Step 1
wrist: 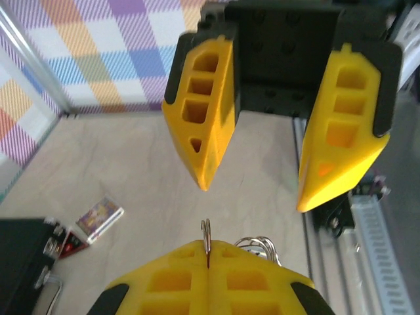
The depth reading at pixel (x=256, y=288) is 7.2 centimeters.
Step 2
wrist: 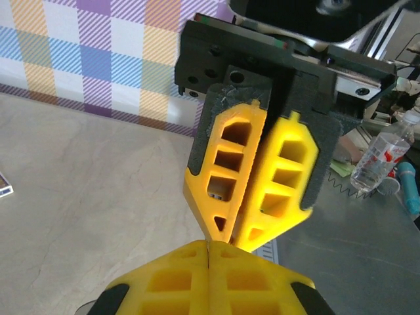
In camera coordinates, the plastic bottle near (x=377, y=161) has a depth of 63.9 centimeters.
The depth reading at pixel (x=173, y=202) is 53.4 centimeters.
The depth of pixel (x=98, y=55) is 71.7 centimeters.
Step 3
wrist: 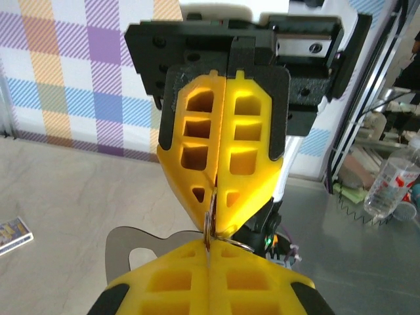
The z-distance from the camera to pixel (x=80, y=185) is 64.2 centimeters.
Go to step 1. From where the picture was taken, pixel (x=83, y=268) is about 48.8 centimeters away.
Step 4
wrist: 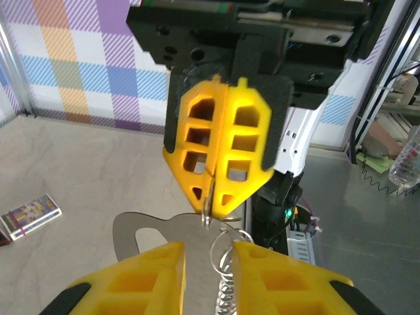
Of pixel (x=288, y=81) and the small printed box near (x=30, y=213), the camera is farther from the small printed box near (x=30, y=213).
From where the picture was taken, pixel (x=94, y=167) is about 63.9 centimeters away.
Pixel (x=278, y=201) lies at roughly 45.5 centimeters from the camera.
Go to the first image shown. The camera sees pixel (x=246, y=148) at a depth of 62.3 centimeters.
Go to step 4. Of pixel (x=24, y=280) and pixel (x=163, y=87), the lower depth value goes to pixel (x=24, y=280).
